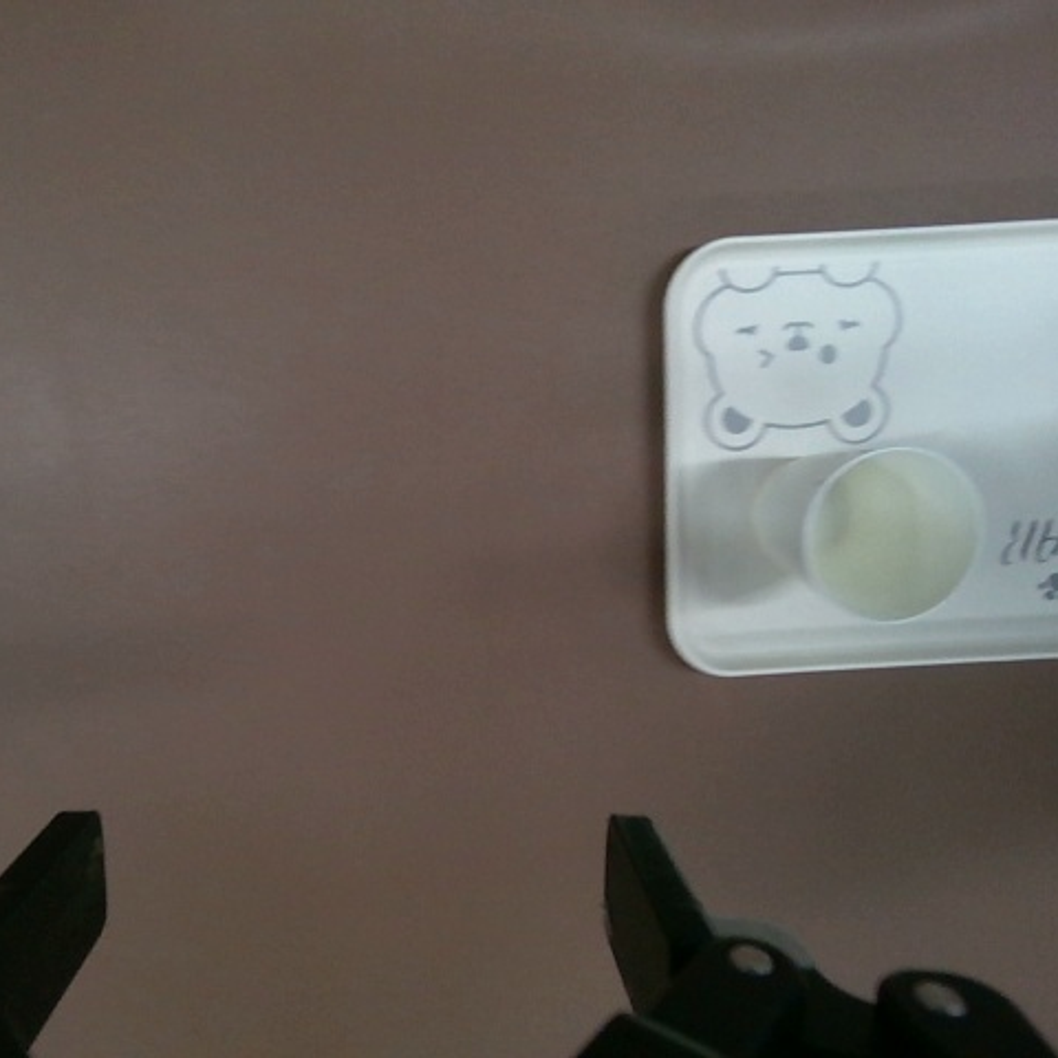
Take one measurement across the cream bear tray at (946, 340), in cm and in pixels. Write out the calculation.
Actual span ≈ 22.0 cm
Edges: (886, 232), (886, 664)
Apparent span = 664 − 232 = 432 px
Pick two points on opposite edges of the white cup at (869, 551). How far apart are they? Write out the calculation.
Actual span ≈ 8.4 cm
Edges: (869, 452), (869, 618)
Apparent span = 618 − 452 = 166 px
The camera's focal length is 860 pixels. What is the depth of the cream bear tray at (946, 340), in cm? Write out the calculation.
Depth = focal length × actual span / apparent span = 860 × 22.0 / 432 = 43.8 cm
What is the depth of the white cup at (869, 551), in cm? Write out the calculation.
Depth = focal length × actual span / apparent span = 860 × 8.4 / 166 = 43.5 cm
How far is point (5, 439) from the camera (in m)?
0.441
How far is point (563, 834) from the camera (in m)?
0.472
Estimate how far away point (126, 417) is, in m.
0.438
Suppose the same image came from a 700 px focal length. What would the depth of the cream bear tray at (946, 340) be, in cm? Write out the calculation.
Depth = focal length × actual span / apparent span = 700 × 22.0 / 432 = 35.6 cm
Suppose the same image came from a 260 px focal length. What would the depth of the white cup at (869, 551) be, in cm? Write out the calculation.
Depth = focal length × actual span / apparent span = 260 × 8.4 / 166 = 13.2 cm
